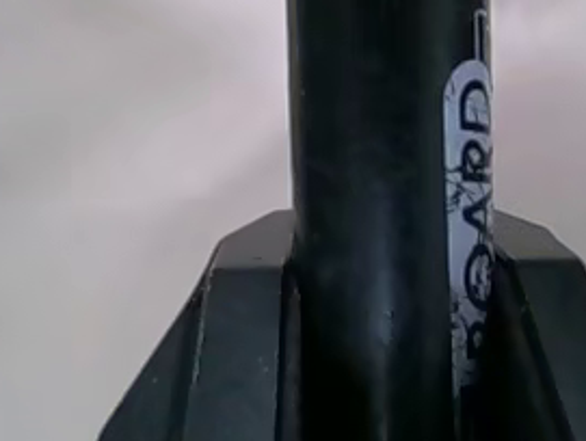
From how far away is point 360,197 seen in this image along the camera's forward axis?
0.073 metres

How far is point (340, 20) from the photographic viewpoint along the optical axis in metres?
0.073

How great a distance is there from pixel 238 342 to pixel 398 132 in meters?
0.022

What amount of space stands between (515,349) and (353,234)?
1.6 cm

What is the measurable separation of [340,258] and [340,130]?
1.1 cm

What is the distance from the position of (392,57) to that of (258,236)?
0.025 m

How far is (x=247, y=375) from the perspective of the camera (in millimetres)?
66

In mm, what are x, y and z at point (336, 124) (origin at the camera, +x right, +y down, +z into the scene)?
(4, -8, 74)

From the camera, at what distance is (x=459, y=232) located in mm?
73

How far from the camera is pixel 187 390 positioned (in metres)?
0.066

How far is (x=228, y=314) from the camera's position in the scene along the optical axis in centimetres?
7.3

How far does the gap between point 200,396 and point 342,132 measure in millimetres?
25

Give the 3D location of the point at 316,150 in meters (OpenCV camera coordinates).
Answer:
(0.002, -0.006, 0.075)

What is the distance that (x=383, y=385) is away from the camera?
7.1 centimetres

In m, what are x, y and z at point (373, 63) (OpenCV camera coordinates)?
(0.007, -0.013, 0.072)

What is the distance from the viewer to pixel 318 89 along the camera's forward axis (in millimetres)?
75

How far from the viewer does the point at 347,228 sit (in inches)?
2.88
